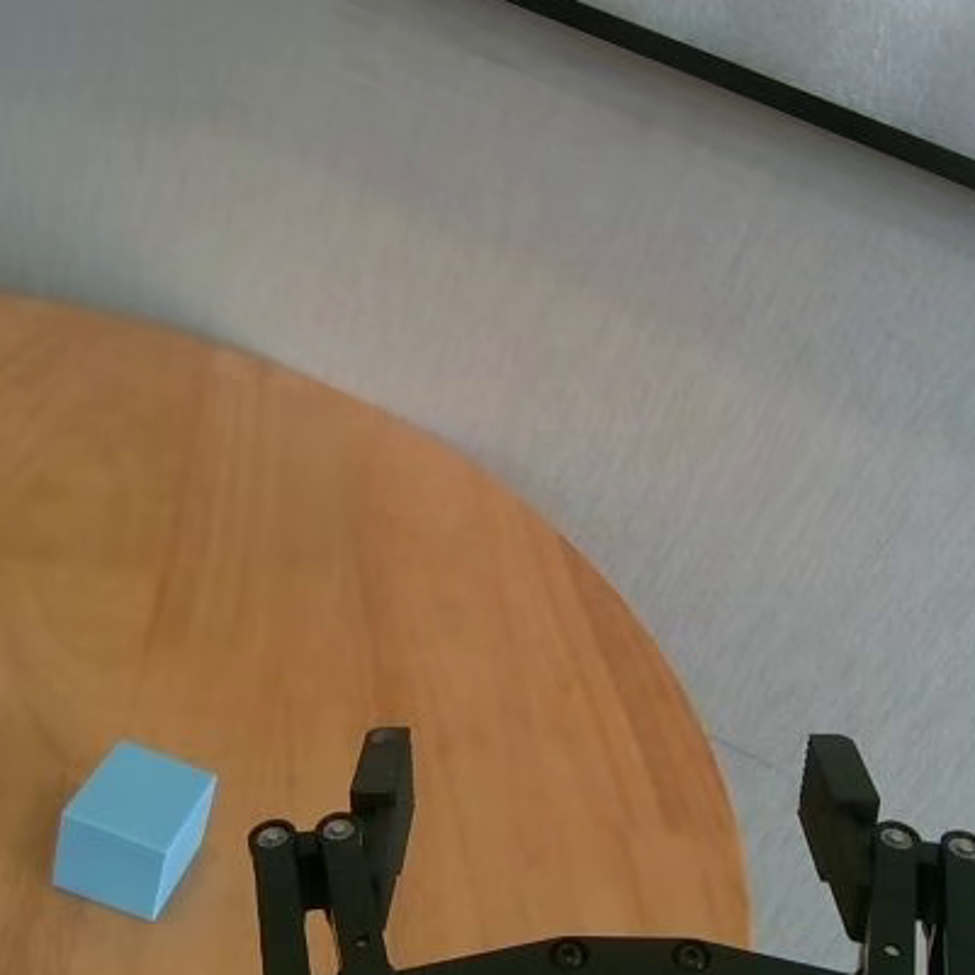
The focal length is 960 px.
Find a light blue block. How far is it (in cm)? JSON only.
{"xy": [134, 823], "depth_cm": 25.4}
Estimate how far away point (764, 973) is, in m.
0.104
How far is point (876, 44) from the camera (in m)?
0.422
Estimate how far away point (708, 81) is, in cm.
44.4
